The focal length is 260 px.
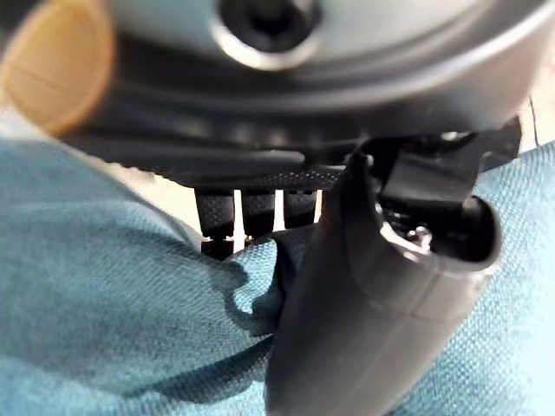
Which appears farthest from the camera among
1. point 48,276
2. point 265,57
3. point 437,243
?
point 48,276

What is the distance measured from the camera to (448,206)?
72 mm

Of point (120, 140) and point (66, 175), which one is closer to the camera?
point (120, 140)

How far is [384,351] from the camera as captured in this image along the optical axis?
74 millimetres

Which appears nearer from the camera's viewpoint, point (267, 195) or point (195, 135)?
point (195, 135)

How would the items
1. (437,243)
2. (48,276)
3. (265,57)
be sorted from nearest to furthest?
(265,57) → (437,243) → (48,276)

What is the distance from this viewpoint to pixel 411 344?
7.3 centimetres

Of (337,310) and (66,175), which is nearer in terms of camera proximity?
(337,310)

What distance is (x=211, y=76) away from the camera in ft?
0.164

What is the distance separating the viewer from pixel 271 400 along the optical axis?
9.3 cm

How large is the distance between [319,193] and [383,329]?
67mm

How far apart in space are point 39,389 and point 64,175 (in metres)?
0.095

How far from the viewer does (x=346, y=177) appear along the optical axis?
7.5 cm

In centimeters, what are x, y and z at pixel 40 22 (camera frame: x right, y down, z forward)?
(-4.0, -3.1, 4.1)

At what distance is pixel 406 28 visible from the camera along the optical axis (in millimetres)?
45

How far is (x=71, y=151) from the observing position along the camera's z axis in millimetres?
141

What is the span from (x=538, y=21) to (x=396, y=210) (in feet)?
0.147

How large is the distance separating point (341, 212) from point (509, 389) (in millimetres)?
99

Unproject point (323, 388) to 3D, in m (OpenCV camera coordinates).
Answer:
(0.010, 0.054, 0.084)

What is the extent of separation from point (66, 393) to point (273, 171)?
0.105 metres

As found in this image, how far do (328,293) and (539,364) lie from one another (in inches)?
4.05

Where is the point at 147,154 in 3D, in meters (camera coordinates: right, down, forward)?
(-0.034, -0.015, 0.063)

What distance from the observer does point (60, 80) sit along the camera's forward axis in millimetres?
48
